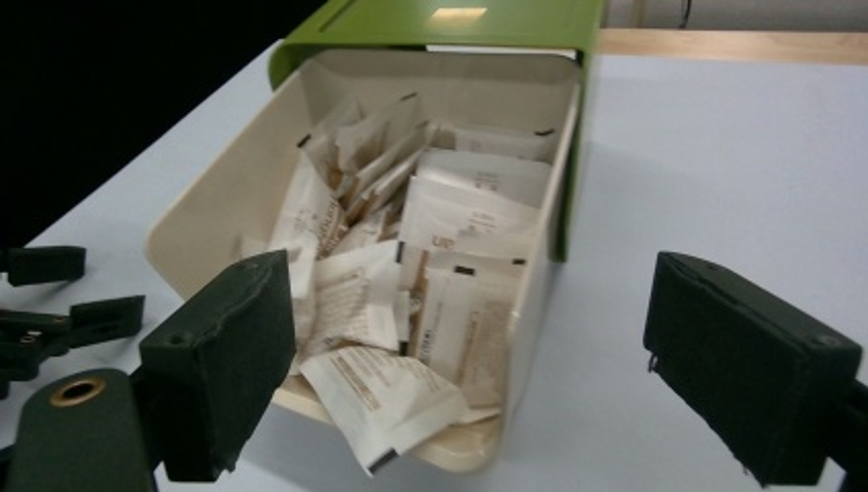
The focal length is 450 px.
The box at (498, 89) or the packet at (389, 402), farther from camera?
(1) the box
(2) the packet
(1) the box
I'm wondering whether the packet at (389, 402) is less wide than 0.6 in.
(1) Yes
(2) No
(2) No
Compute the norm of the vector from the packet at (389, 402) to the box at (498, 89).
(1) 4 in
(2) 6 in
(2) 6 in
